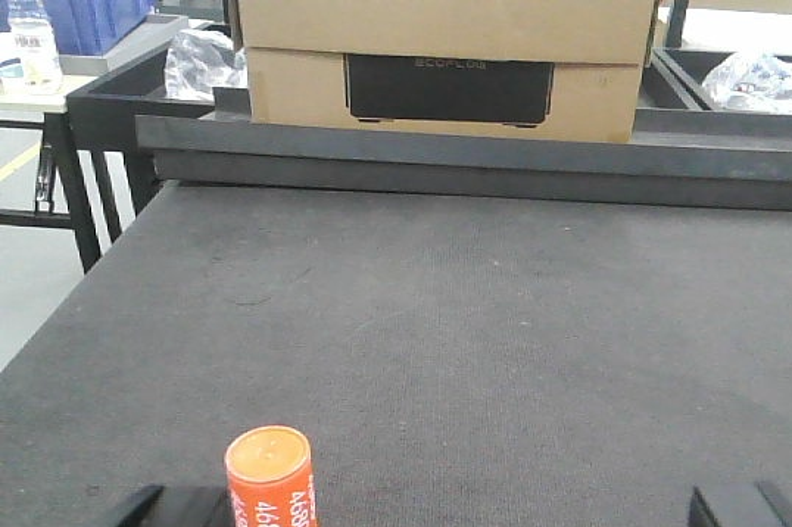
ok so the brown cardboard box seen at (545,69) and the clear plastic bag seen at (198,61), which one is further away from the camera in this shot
clear plastic bag
